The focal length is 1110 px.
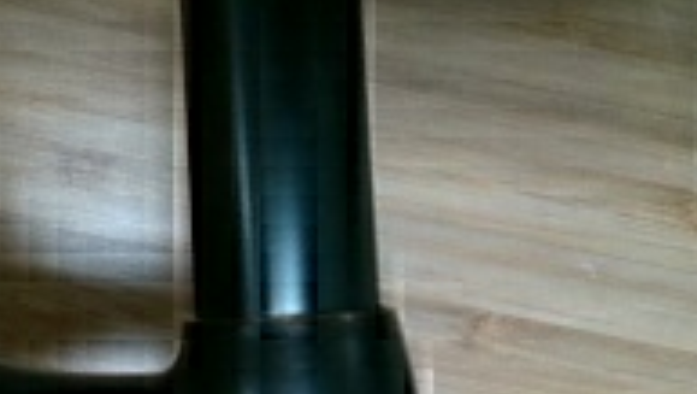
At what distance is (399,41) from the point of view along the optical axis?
0.664 ft

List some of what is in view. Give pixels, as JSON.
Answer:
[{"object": "handle", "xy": [265, 66]}]

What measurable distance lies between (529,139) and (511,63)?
14 mm

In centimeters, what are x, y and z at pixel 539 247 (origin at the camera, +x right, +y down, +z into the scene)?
(3.4, 0.9, 20.7)

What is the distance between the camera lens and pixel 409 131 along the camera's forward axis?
0.203 m

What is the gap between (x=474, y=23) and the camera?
20.5cm

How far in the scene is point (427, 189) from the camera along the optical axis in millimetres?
203

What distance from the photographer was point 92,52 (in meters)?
0.190

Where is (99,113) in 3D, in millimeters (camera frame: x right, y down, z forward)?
(-43, -14, 190)

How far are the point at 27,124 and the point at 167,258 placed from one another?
34 mm

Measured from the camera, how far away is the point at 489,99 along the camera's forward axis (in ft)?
0.674

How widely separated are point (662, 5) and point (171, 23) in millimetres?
91

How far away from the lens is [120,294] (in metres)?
0.191

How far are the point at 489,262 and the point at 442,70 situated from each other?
0.035 m

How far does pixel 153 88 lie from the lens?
19.2 cm
